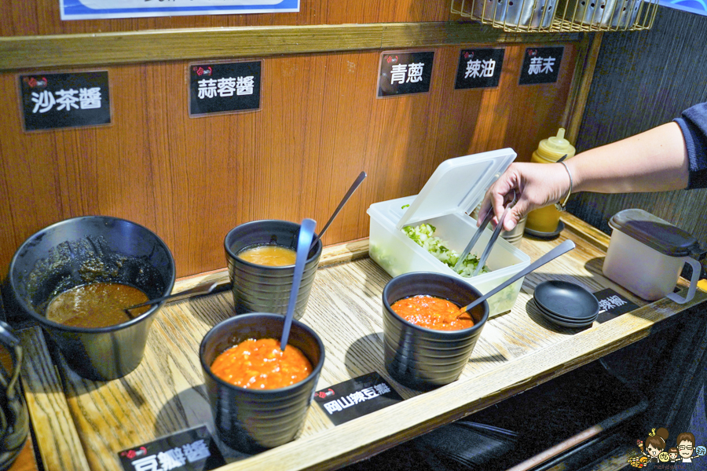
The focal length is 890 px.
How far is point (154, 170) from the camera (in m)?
1.108
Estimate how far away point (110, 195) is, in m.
1.095
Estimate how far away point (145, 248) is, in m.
1.079
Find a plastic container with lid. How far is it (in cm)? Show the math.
Position in the image: (448, 225)
Edge pixels: (368, 208), (529, 257)
Size in pixels = sqrt((529 - 368)^2 + (257 - 208)^2) = 168 px
Physical size ≈ 23.4 cm
Distance = focal length * physical size / size in pixels = 890 * 23.4 / 168 = 124.0 cm
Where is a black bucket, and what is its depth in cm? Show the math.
Position in the image: (85, 266)
Edge pixels: (67, 219), (126, 373)
Size in pixels = sqrt((126 - 67)^2 + (373 - 219)^2) = 165 px
Physical size ≈ 19.3 cm
Distance = focal length * physical size / size in pixels = 890 * 19.3 / 165 = 104.1 cm
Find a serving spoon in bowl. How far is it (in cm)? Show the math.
Position in the image: (297, 274)
Edge pixels: (281, 349), (309, 219)
Size in pixels = sqrt((309 - 281)^2 + (349 - 219)^2) = 133 px
Physical size ≈ 15.3 cm
Distance = focal length * physical size / size in pixels = 890 * 15.3 / 133 = 102.4 cm
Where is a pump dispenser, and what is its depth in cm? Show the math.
Position in the image: (548, 156)
Edge pixels: (541, 233), (559, 128)
Size in pixels = sqrt((559 - 541)^2 + (233 - 128)^2) = 107 px
Physical size ≈ 16.4 cm
Distance = focal length * physical size / size in pixels = 890 * 16.4 / 107 = 136.4 cm
